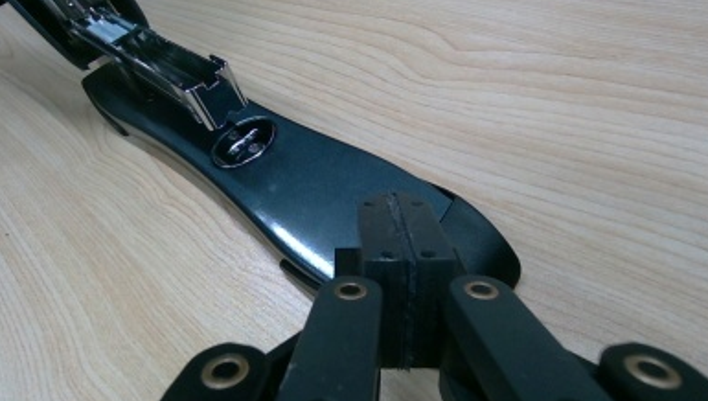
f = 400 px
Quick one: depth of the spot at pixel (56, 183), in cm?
Roughly 19.4 cm from the viewpoint.
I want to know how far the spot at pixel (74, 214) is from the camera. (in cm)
17.7 cm, roughly.
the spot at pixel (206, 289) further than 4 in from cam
yep
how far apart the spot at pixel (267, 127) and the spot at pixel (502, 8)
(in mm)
Approximately 138 mm.
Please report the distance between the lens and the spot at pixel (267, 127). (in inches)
Close to 6.3 in.
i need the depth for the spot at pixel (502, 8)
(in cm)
That's 20.4 cm.
